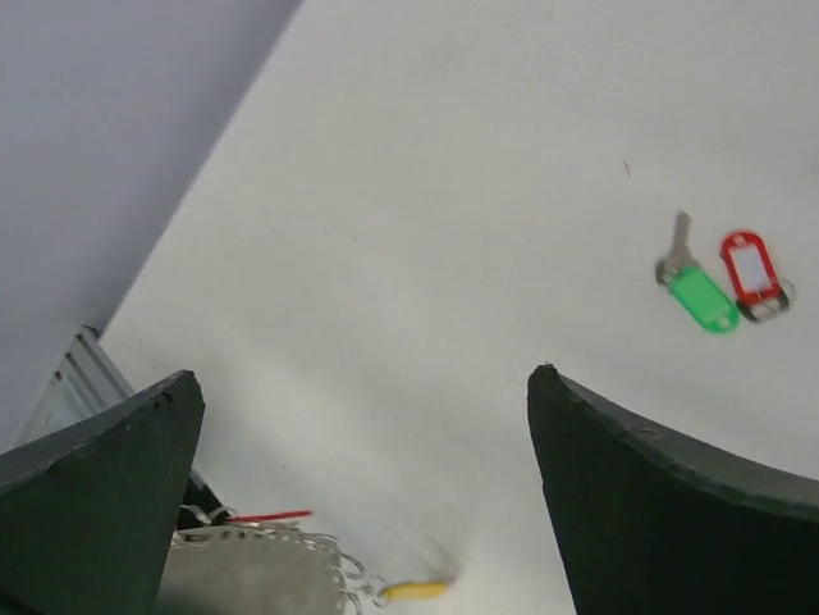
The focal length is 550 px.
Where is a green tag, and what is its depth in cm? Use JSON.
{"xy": [712, 308], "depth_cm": 33.5}
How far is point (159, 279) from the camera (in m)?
0.677
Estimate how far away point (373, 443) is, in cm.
43.8
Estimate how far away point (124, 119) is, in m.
0.660
